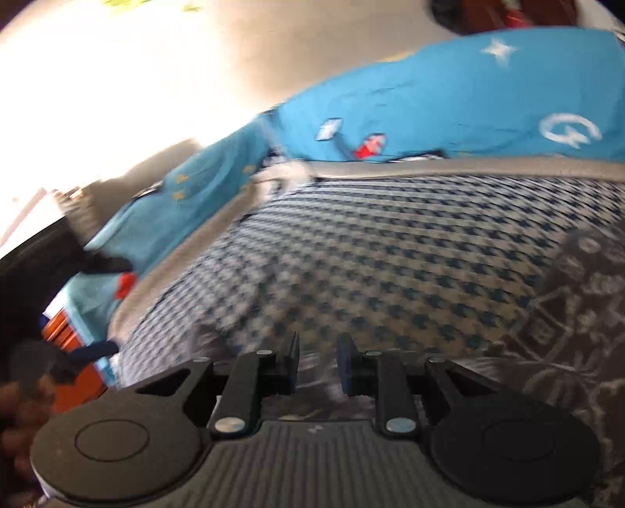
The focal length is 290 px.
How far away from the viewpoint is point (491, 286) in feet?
0.664

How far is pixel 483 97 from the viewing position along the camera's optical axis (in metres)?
0.285

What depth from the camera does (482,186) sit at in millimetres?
295

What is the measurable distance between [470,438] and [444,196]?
322 millimetres

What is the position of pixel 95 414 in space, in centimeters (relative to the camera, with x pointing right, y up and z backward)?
(-5.2, -3.4, -4.8)

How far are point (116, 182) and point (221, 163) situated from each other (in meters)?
0.513

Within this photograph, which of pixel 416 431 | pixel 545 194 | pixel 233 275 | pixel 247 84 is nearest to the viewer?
pixel 416 431

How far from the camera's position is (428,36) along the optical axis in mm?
1099

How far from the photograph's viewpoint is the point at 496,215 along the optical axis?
0.250 m

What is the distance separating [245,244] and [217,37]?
34.19 inches

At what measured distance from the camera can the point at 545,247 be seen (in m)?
0.191

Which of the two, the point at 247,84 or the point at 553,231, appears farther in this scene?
the point at 247,84

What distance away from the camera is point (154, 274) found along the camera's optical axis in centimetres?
49.9

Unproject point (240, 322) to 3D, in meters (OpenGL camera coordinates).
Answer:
(-0.083, -0.058, -0.319)

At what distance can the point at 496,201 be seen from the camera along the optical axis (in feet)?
0.866

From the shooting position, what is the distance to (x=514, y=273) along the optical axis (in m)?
0.197

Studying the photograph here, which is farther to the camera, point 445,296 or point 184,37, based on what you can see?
point 184,37

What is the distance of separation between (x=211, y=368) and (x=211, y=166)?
55.5cm

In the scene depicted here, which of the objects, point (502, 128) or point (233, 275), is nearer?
point (502, 128)

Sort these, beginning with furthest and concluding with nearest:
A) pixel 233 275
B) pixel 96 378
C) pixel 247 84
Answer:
pixel 247 84 → pixel 96 378 → pixel 233 275

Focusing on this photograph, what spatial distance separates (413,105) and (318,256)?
275 mm

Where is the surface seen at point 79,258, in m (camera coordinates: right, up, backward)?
(-0.165, 0.008, -0.155)

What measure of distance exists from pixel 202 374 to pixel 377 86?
482 millimetres
